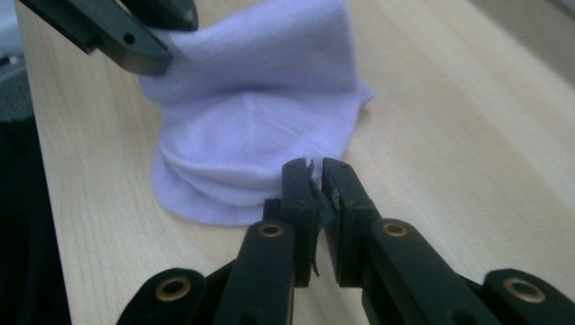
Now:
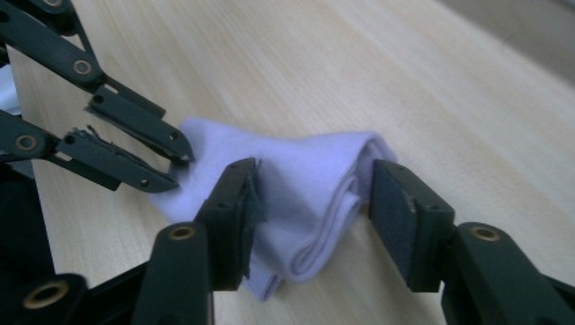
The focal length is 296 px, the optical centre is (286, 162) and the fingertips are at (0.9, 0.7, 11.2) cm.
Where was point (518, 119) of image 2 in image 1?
[524, 110]
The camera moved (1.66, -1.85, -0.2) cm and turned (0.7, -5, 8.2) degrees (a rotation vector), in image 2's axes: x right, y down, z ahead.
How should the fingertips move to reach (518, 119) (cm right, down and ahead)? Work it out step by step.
Same point in image 1: (524, 110)
Lens distortion: small
With the camera's turn undone = (524, 110) rotated by (-0.7, 5, -8.2) degrees = (558, 72)
Disparity in y = 72 - 119 = -47 px
Pixels from centre = 72 - 162 = -90 px
Depth = (focal length * move down - pixels from centre * move ahead) / disparity = (296 * (-1.85) - (-90) * (-0.2)) / (-47) = (-547.6 - 18) / (-47) = -565.6 / (-47) = 12.0 cm
Right of the camera = (x - centre x) * depth / focal length = (518 - 286) * 12.0 / 296 = 9.4 cm
Down from the camera = (y - centre y) * depth / focal length = (119 - 162) * 12.0 / 296 = -1.7 cm
From the fingertips = (right, down, depth) - fingertips = (9.4, -1.7, 12.0) - (0.9, 0.7, 11.2) = (8.5, -2.4, 0.8) cm
Would the fingertips close on that exact spot? no
